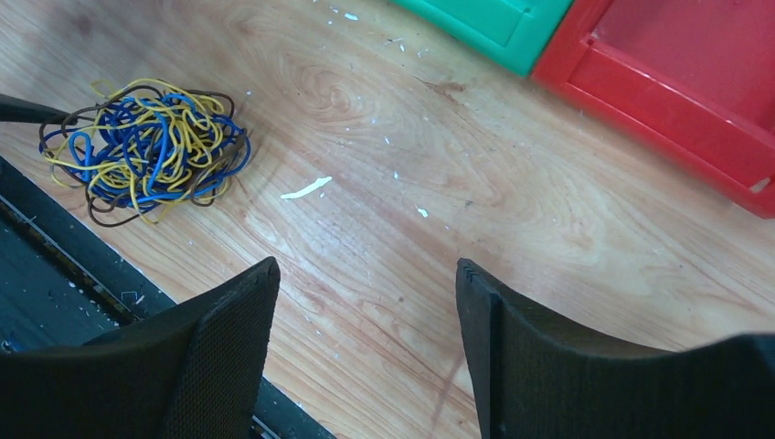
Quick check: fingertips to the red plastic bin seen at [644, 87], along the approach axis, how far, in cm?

6.4

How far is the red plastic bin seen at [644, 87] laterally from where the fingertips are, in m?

right by 0.114

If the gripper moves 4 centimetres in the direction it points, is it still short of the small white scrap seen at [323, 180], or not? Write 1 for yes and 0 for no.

1

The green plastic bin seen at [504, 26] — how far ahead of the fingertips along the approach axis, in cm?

10.0

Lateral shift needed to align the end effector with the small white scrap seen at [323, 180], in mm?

left by 30

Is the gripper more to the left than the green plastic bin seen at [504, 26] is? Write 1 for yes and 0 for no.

1

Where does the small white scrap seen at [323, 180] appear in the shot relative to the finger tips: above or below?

above

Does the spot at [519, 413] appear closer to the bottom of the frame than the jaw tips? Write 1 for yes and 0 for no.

1

